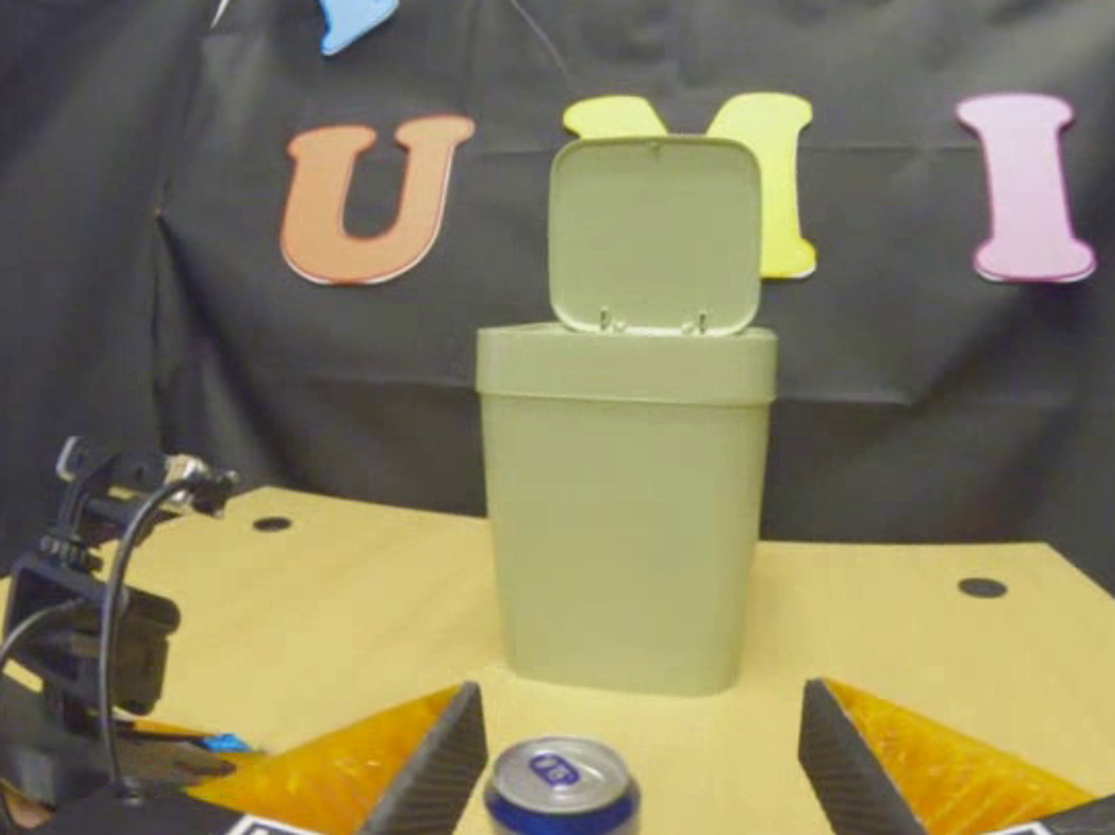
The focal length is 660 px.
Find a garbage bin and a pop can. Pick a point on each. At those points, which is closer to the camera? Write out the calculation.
Garbage bin: pixel (624, 511), depth: about 42.7 cm
Pop can: pixel (562, 827), depth: about 20.0 cm
Comparison: 20.0 < 42.7
Closer: pop can
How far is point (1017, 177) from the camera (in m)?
0.706
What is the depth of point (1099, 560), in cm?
73.7
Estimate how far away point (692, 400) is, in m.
0.408
